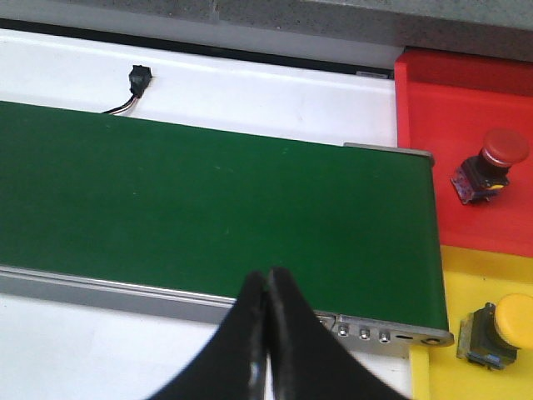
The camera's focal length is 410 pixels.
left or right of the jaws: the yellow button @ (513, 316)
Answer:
right
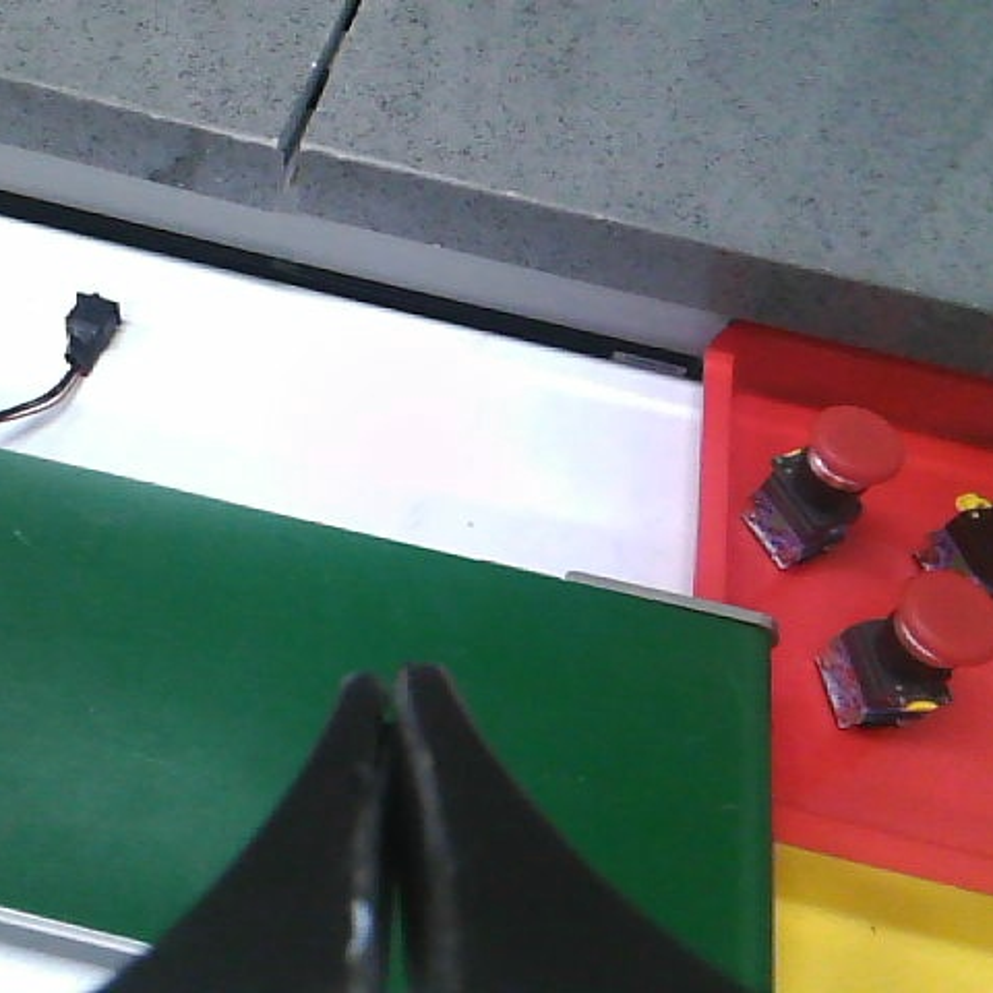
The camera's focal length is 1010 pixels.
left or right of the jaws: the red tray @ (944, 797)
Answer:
right
